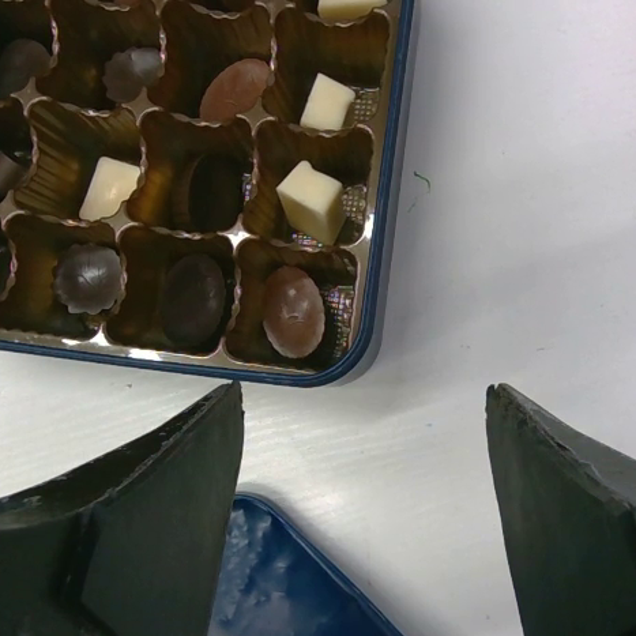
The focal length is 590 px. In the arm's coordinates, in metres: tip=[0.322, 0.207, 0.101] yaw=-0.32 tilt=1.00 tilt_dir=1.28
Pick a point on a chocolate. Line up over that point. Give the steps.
Chocolate: pixel (293, 300)
Spot straight below the gripper: (375, 395)
Gap right in the picture ≈ -0.031 m
Gap up in the picture ≈ 0.036 m
Picture right, in the arm's axes = (cos(yaw), sin(yaw)) = (cos(-0.32), sin(-0.32)) = (0.949, -0.315)
Picture up, in the arm's axes = (-sin(yaw), cos(yaw)) = (0.315, 0.949)
Move = gap right × picture right + gap up × picture up = -0.031 × (0.949, -0.315) + 0.036 × (0.315, 0.949) = (-0.018, 0.044) m
New position = tip + move = (0.322, 0.207) + (-0.018, 0.044) = (0.304, 0.251) m
Length of the move = √((-0.018)² + 0.044²) = 0.048 m
Already lined up (within 0.02 m)? 0.048 ≥ 0.02, so no
